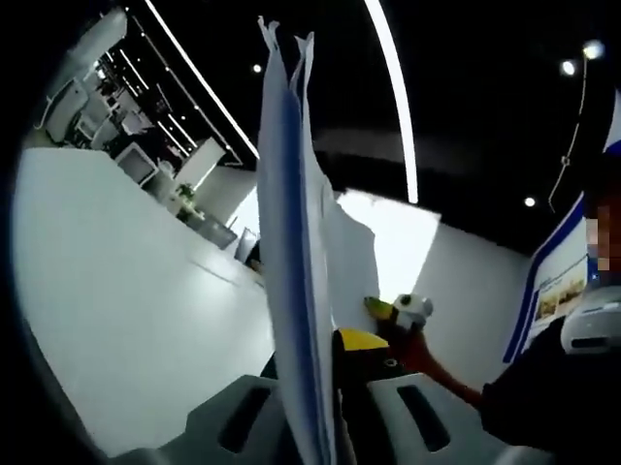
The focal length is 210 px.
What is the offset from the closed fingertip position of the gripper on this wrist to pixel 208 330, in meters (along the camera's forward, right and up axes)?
(0.070, -0.141, -0.067)

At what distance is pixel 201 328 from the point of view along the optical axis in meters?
0.185

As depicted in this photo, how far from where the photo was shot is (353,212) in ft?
10.899

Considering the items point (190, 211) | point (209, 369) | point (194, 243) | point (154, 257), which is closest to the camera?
point (209, 369)

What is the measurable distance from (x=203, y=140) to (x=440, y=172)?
20.086ft

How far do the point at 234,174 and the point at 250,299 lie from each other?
5.862 meters

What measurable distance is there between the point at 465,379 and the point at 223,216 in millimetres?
5549

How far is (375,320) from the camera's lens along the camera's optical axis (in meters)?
0.285

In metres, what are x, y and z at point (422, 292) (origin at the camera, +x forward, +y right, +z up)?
(2.301, 1.183, -0.739)

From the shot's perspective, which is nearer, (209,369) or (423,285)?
(209,369)

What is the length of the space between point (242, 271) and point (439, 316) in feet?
7.392

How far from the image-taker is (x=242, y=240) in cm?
163.5

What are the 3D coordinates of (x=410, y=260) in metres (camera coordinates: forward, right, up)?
(2.576, 1.109, -0.361)

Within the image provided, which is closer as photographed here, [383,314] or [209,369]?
[209,369]

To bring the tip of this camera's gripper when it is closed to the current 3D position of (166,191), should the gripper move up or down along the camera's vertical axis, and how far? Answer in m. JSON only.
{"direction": "up", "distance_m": 0.524}

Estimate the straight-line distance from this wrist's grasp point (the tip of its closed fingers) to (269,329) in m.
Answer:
0.301

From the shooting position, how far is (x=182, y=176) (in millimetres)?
4270

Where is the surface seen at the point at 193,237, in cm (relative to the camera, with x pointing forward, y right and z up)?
(72.0, -56.0, -1.9)

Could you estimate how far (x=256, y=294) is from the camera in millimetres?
632

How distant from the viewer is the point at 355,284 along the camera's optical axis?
263mm

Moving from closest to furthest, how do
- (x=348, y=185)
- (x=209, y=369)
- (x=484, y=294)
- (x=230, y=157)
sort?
(x=209, y=369) → (x=484, y=294) → (x=348, y=185) → (x=230, y=157)

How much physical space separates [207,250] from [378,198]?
116.98 inches

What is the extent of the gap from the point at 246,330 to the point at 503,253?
3126 millimetres

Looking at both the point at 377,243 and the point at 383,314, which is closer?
the point at 383,314

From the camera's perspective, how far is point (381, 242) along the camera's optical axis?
2867 millimetres

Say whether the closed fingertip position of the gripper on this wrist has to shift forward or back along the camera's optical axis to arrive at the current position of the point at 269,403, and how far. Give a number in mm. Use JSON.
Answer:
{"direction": "back", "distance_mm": 76}

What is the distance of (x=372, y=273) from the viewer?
0.961 ft
